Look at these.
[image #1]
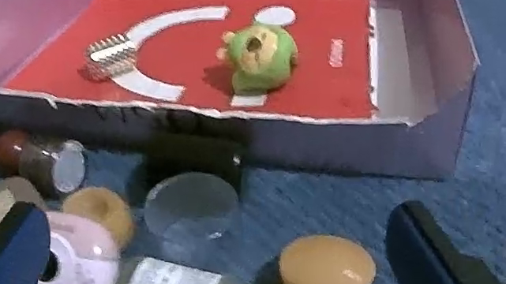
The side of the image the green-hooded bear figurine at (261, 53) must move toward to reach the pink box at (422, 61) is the right.
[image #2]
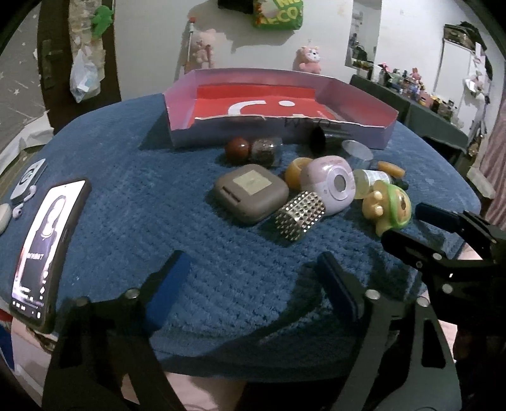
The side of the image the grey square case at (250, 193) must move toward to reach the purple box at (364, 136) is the right.
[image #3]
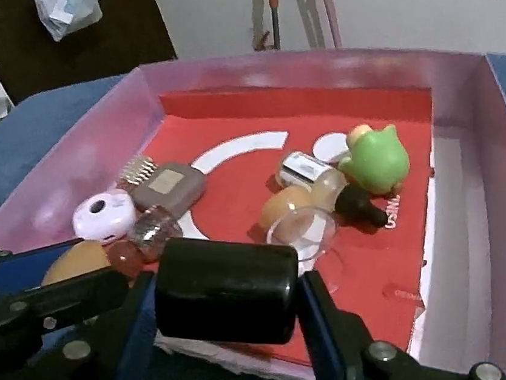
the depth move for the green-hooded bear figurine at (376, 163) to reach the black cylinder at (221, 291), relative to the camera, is closer
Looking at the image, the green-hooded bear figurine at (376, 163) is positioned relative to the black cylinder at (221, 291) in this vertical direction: up.
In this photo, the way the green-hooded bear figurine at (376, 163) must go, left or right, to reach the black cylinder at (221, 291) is left.
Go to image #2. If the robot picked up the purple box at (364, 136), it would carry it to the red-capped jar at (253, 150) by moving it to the left in the frame.
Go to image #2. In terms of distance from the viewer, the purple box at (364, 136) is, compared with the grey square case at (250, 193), farther.
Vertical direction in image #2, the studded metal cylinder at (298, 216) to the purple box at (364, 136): up.
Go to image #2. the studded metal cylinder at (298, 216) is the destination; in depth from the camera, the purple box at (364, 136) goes closer
